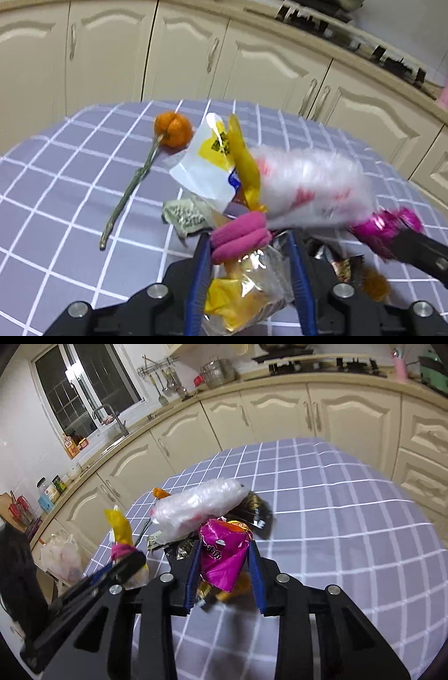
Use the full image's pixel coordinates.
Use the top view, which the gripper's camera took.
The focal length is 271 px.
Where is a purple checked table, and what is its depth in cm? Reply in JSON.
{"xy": [27, 230], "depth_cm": 13.1}
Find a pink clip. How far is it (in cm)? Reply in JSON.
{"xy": [240, 236], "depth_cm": 10.2}
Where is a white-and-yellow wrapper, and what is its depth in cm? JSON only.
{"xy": [209, 159], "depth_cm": 11.4}
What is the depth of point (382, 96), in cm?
72.8
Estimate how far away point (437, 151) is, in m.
0.69
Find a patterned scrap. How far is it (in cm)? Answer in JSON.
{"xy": [185, 214], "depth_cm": 17.9}
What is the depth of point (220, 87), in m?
1.01
